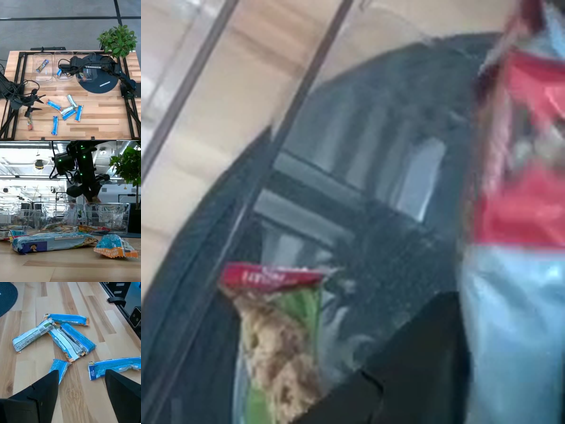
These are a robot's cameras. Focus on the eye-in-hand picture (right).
<question>Estimate how far from the lens the red-and-silver granola bar located at column 524, row 191 is. Answer in centimetres. Round it. Leave out the unit.</question>
<answer>8</answer>
<question>depth check: the surface at column 185, row 421 vs the surface at column 401, row 135, which is farther</question>
<answer>surface at column 401, row 135</answer>
<question>For this image, determine the depth of the surface at column 259, row 84. Answer in centimetres. Round it. Leave out the unit.</question>
<answer>23</answer>
